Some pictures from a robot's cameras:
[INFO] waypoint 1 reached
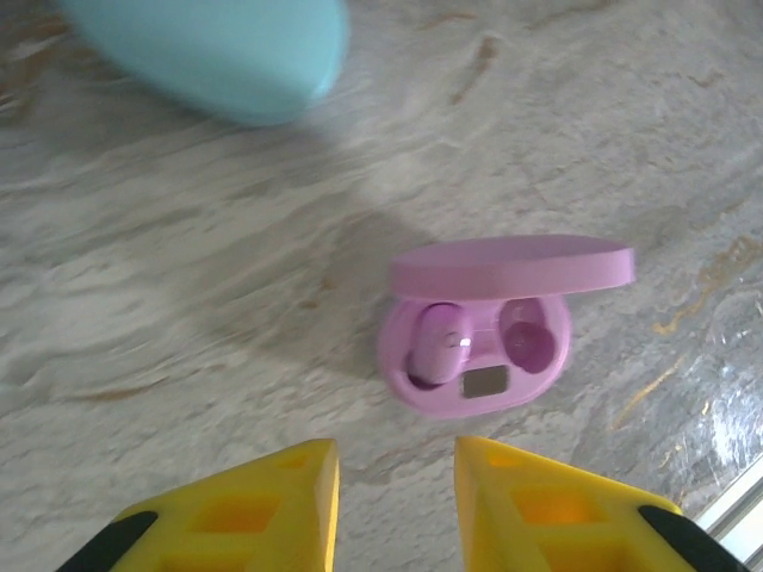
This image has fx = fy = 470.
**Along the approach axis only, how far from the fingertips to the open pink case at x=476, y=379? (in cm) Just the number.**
4

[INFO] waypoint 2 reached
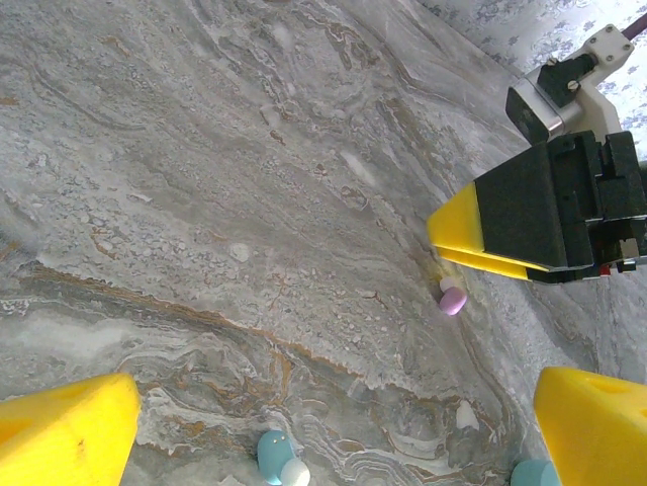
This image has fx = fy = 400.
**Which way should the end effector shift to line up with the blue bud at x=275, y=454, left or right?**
left

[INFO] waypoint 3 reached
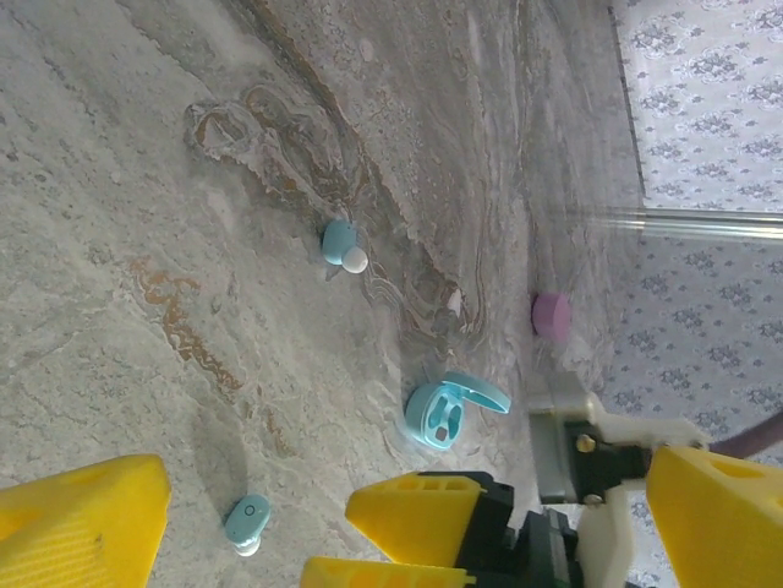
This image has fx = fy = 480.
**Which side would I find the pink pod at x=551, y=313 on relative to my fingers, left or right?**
right

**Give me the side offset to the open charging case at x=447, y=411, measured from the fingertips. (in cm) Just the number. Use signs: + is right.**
+3

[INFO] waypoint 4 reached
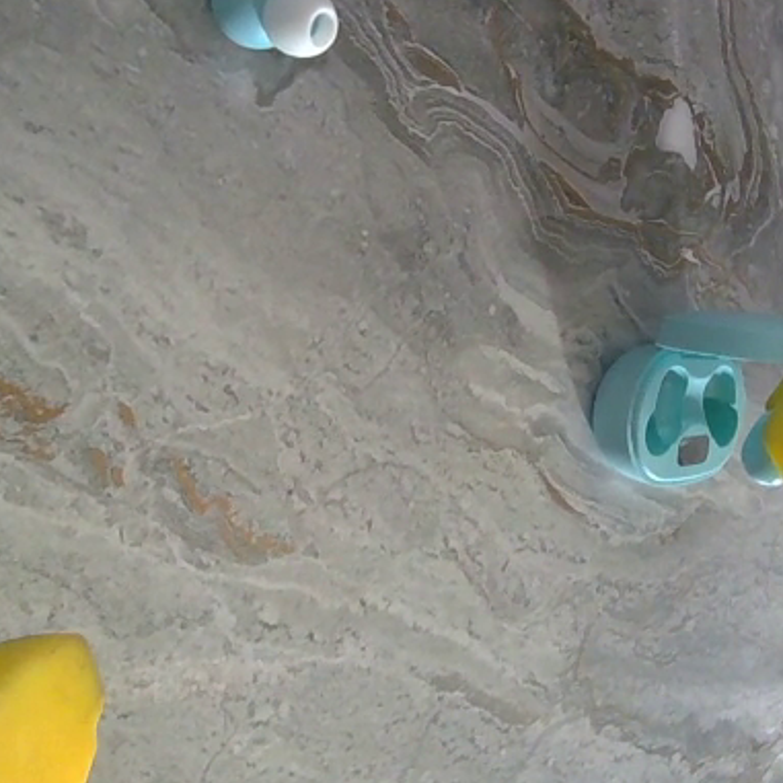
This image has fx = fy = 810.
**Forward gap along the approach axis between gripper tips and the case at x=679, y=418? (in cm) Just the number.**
13

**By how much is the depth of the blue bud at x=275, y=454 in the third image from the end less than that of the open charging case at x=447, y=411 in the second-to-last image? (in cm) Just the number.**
16

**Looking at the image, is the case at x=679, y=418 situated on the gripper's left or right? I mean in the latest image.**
right

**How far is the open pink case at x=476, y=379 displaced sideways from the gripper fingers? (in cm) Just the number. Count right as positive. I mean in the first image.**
+2

